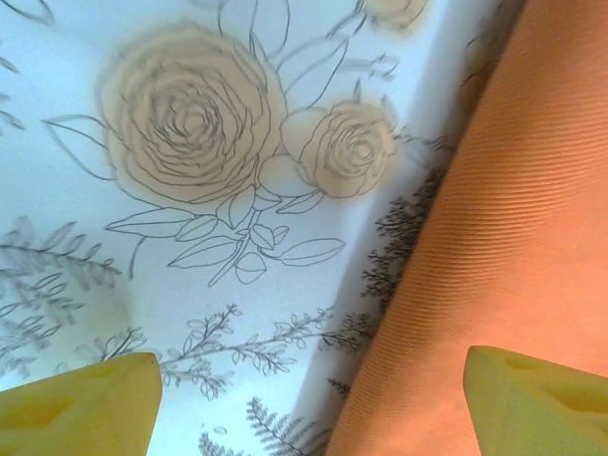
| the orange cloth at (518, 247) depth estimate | 10.3 centimeters |
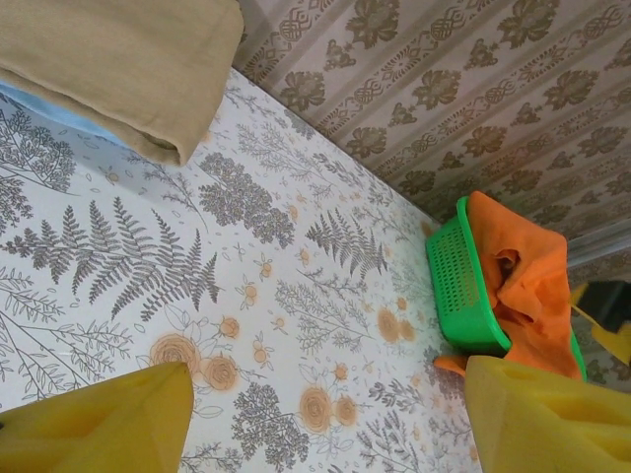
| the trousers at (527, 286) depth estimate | 65.0 centimeters |
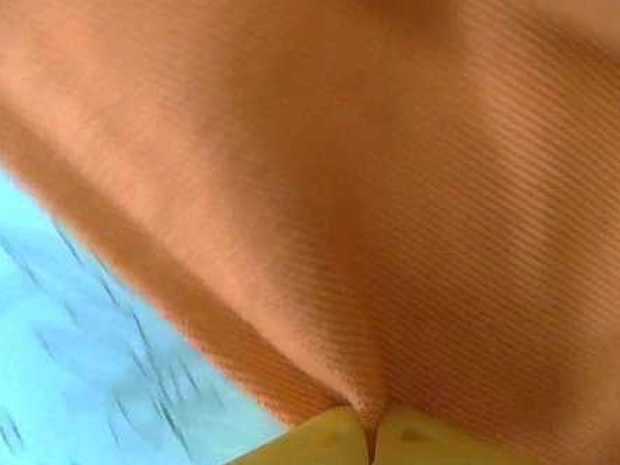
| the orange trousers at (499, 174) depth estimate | 8.2 centimeters |
